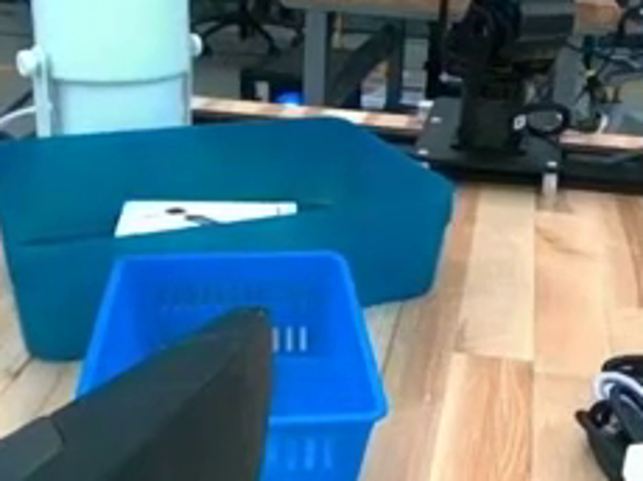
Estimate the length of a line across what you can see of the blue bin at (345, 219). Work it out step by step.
Physical span ≈ 25.4 cm
Edge pixels: (6, 257), (440, 177)
Span in the image = √((440 - 6)² + (257 - 177)²) = 441 px
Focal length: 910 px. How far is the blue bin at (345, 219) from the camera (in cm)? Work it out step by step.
Depth = focal length × physical span / span in the image = 910 × 25.4 / 441 = 52.4 cm
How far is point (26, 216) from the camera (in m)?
0.59
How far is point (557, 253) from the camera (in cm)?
63.9
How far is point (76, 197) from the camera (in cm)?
60.7
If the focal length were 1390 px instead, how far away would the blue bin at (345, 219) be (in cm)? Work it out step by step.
Depth = focal length × physical span / span in the image = 1390 × 25.4 / 441 = 80.1 cm
